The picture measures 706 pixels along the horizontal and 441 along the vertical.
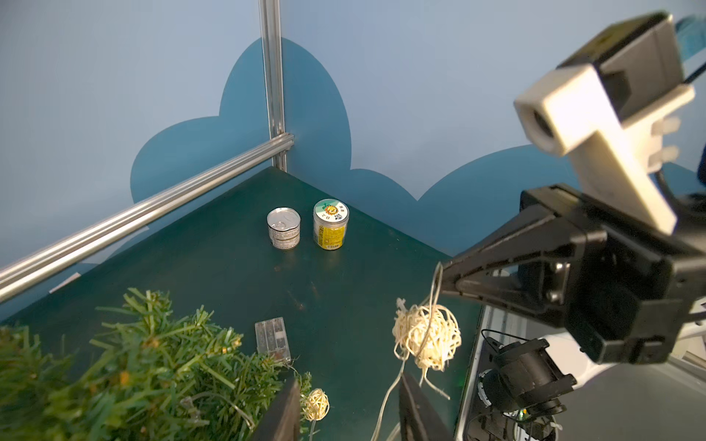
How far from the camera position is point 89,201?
452 millimetres

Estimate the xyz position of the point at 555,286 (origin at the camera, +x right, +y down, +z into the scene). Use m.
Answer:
(0.131, 0.029, 0.156)

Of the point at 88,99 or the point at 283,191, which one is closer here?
the point at 88,99

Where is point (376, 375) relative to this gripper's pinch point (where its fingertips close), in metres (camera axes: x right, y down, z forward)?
(0.048, 0.175, 0.337)

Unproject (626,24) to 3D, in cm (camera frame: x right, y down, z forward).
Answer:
(12.8, -9.2, 11.5)

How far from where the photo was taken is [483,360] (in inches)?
18.45

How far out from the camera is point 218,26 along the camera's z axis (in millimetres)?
499

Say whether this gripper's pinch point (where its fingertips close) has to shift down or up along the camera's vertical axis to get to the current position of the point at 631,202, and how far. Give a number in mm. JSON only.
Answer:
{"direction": "up", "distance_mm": 68}

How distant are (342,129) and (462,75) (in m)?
0.299

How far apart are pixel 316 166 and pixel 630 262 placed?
72.7 centimetres

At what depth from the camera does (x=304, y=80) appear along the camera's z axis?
0.631m

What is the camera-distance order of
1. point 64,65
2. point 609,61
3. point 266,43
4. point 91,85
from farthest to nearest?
1. point 266,43
2. point 91,85
3. point 64,65
4. point 609,61

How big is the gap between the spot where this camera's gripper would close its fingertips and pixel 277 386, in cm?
11.7

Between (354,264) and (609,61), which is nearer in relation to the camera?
(609,61)

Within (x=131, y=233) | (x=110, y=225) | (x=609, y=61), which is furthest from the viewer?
(x=131, y=233)

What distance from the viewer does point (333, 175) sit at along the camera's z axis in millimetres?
760

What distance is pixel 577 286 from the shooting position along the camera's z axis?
15.3 centimetres

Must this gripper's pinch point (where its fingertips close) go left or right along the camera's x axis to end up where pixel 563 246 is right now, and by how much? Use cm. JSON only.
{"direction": "right", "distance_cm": 12.8}

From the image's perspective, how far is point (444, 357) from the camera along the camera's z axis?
0.178 meters

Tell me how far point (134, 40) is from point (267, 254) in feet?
1.336

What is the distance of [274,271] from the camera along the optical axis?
0.531 metres

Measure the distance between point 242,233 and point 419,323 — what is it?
1.653 ft

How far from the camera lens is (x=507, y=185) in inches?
20.80

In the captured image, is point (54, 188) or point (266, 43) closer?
point (54, 188)

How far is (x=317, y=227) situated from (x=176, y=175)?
34.3 cm

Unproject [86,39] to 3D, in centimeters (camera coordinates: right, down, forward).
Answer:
(-38.2, -27.2, 36.1)

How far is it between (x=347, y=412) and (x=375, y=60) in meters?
0.626
